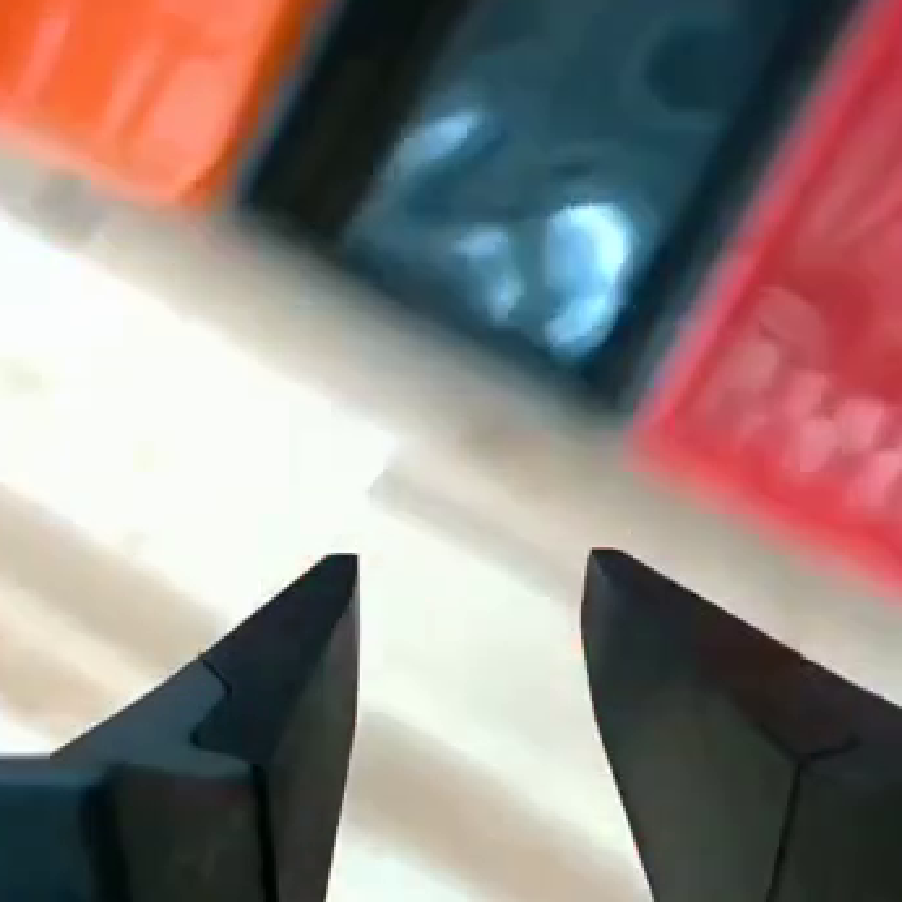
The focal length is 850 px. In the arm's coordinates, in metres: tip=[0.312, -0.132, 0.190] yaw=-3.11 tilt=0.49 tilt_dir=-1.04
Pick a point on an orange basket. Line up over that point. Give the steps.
Orange basket: at (118, 66)
Spot straight below the gripper: (550, 532)
Error right in the picture: about -0.112 m
Error up in the picture: about 0.133 m
Picture right, in the arm's axes = (cos(yaw), sin(yaw)) = (cos(-3.11), sin(-3.11)) = (-1.000, -0.032)
Picture up, in the arm's axes = (-sin(yaw), cos(yaw)) = (0.032, -1.000)
Move = error right * picture right + error up * picture up = -0.112 * (-1.000, -0.032) + 0.133 * (0.032, -1.000) = (0.116, -0.129) m
Target = tip + move = (0.312, -0.132) + (0.116, -0.129) = (0.428, -0.261) m
Length of the move = sqrt(0.116^2 + (-0.129)^2) = 0.173 m
Lined up to begin with (within 0.02 m)? 0.173 >= 0.02, so no
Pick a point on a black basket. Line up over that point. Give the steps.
Black basket: at (530, 126)
Spot straight below the gripper: (550, 532)
Error right in the picture: about -0.002 m
Error up in the picture: about 0.127 m
Picture right, in the arm's axes = (cos(yaw), sin(yaw)) = (cos(-3.11), sin(-3.11)) = (-1.000, -0.032)
Picture up, in the arm's axes = (-sin(yaw), cos(yaw)) = (0.032, -1.000)
Move = error right * picture right + error up * picture up = -0.002 * (-1.000, -0.032) + 0.127 * (0.032, -1.000) = (0.006, -0.127) m
Target = tip + move = (0.312, -0.132) + (0.006, -0.127) = (0.318, -0.259) m
Length of the move = sqrt(0.006^2 + (-0.127)^2) = 0.127 m
Lined up to begin with (within 0.02 m)? 0.127 >= 0.02, so no
